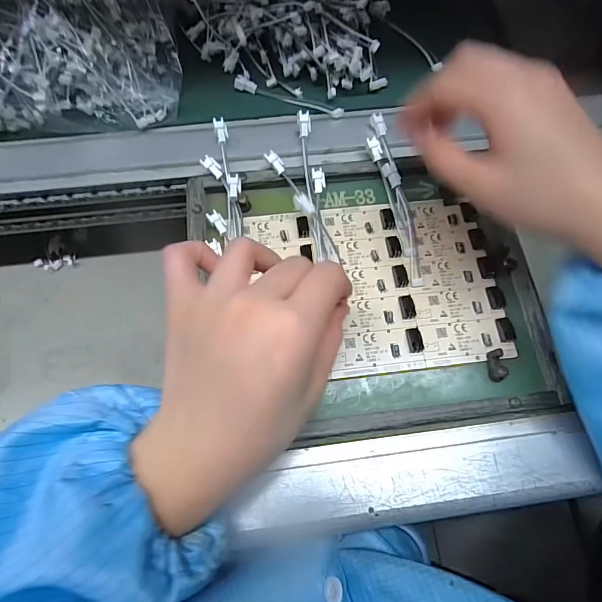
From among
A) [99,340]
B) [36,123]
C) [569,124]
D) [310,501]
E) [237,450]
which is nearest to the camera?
[237,450]

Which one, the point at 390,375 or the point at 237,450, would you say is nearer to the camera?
the point at 237,450

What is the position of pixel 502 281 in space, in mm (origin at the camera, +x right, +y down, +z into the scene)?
(149, -15, 299)

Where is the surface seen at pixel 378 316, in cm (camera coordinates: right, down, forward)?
(5.5, 1.1, 28.8)

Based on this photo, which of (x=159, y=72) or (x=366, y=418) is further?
(x=159, y=72)

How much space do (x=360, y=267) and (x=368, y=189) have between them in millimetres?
70

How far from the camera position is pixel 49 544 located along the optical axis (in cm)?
14.4

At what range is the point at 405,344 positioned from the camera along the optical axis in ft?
0.923

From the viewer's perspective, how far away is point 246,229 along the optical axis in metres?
0.309

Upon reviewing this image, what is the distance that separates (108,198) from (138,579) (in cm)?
27.5

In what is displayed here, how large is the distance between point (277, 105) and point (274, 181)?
0.281ft

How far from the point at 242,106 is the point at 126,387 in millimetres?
258

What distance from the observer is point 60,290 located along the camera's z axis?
408 millimetres

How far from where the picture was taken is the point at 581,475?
0.802ft

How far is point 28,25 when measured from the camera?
29.0cm

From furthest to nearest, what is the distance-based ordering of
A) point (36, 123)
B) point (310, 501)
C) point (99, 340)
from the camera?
point (99, 340)
point (36, 123)
point (310, 501)

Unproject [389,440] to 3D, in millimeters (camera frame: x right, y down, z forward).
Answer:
(56, 89, 256)

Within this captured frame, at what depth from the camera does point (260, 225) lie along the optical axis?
0.312 metres

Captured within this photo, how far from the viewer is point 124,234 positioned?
1.375 ft

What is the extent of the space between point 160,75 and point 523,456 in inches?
15.55

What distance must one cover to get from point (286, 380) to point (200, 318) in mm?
49

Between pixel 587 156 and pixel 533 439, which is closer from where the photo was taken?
pixel 587 156

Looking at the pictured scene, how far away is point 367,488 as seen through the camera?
240mm
